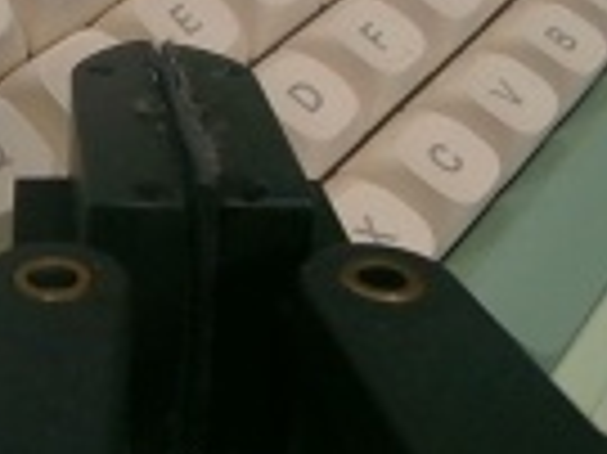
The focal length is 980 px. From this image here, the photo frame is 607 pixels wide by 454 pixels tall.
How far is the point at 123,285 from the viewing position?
72mm

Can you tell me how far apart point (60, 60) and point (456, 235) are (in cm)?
5.7

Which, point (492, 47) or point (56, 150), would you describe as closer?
point (56, 150)

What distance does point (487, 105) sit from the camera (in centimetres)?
15.1

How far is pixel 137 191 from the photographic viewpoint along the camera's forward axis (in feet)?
0.27

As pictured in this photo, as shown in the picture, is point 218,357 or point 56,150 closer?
point 218,357

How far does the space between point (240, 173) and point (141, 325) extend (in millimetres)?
15

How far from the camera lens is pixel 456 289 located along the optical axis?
0.08 metres

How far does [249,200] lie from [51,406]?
2.8 cm

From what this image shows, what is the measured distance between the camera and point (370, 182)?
13.5 cm

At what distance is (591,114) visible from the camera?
0.538ft

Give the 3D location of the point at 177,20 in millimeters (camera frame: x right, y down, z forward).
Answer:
(-17, -28, 133)

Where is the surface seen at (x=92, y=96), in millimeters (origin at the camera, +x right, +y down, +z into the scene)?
(-20, -12, 93)

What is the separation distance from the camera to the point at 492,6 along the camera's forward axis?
0.17m

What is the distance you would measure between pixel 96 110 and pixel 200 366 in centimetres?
2.6

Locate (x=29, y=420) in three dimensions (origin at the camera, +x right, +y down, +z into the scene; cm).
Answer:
(-1.6, 1.2, 5.8)

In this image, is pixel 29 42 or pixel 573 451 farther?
pixel 29 42

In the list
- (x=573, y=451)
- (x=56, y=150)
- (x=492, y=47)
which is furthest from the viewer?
(x=492, y=47)

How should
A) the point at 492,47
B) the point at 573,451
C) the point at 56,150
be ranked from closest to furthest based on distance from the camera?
1. the point at 573,451
2. the point at 56,150
3. the point at 492,47

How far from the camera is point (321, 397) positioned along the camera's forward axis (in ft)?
0.24

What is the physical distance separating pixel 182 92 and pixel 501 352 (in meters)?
0.04

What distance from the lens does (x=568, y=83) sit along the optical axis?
162 mm
